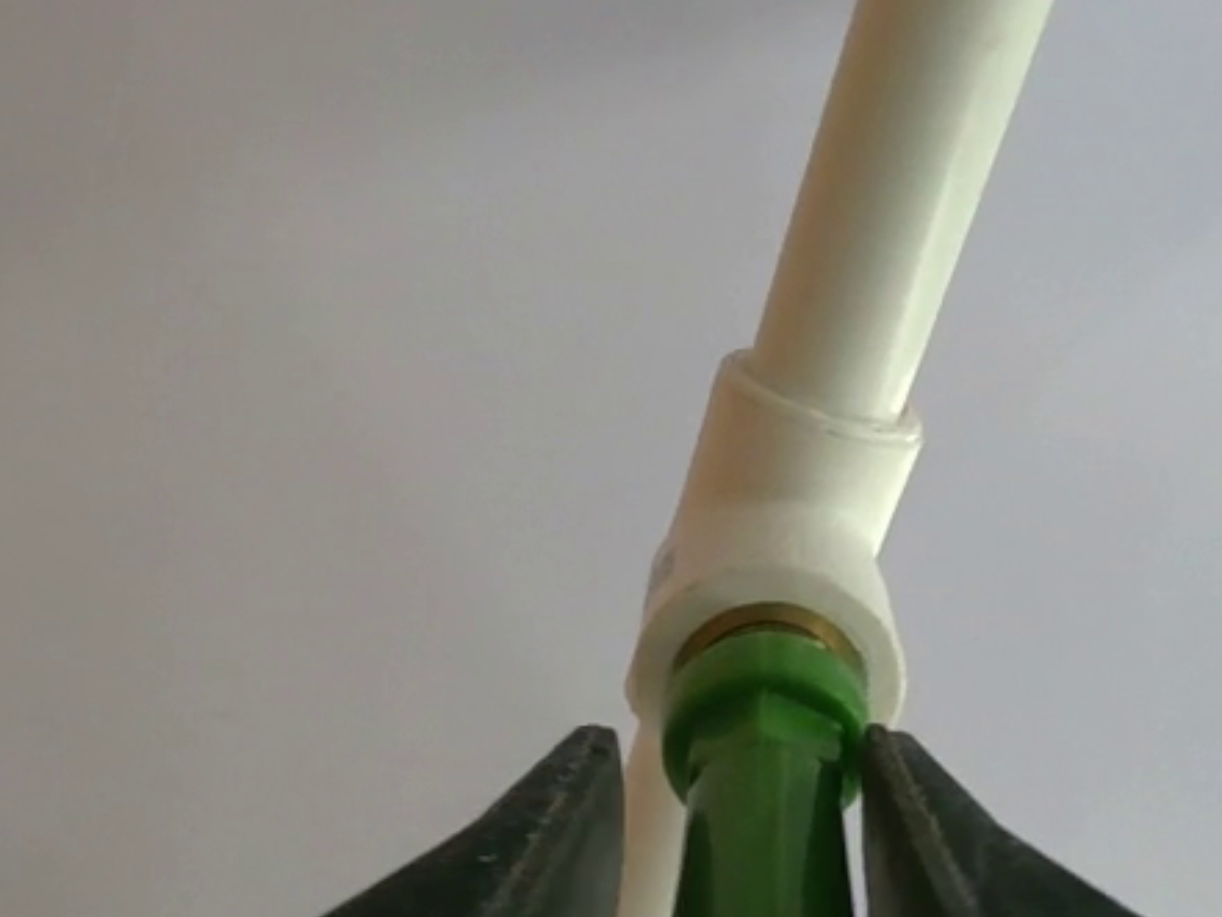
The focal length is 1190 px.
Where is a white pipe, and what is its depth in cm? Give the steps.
Position in the image: (954, 4)
Edge pixels: (819, 135), (980, 194)
Size in the image = sqrt((980 - 819)^2 + (194 - 135)^2) = 171 px
Real size: about 2.3 cm
Distance = focal length * real size / size in the image = 1190 * 2.3 / 171 = 16.0 cm
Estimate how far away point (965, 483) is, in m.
0.670
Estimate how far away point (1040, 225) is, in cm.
66.6
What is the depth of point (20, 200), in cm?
56.2
